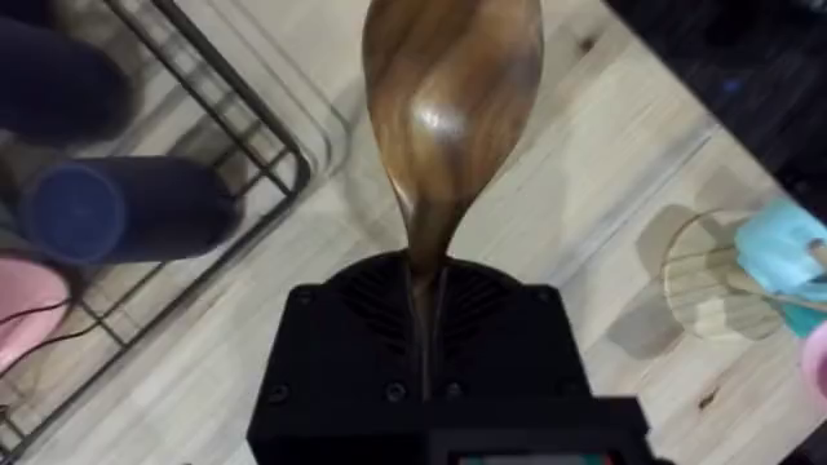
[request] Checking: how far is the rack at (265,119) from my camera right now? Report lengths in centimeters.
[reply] Approx. 25.6 centimeters
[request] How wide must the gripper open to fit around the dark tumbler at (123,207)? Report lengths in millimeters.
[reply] Approx. 56 millimeters
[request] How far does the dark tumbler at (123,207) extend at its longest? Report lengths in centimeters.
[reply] Approx. 12.1 centimeters
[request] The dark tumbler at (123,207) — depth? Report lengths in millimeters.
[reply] Approx. 231 millimeters
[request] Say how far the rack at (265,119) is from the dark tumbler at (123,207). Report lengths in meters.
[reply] Approx. 0.082 meters
